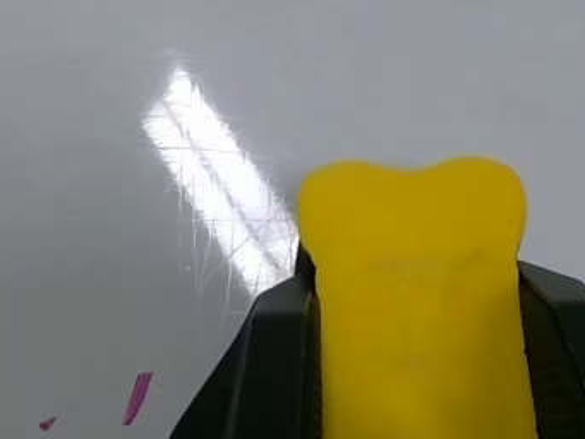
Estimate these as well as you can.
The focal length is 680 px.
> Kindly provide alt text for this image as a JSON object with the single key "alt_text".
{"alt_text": "Close-up of a yellow object with a two-lobed end between black gripper parts, in front of a shiny, scratched grey surface with two small pink marks."}
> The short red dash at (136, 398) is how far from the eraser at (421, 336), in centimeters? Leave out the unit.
5.1
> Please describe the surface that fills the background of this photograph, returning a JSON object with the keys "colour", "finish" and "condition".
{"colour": "light grey", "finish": "smooth and glossy, with a bright streak of reflected light", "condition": "finely scratched"}
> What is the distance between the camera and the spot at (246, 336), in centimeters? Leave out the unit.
8.0
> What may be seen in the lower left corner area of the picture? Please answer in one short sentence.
There are two small pinkish marks on the surface.
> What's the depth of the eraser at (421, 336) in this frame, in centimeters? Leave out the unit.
8.4
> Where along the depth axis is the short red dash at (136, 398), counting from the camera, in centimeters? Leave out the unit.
11.0
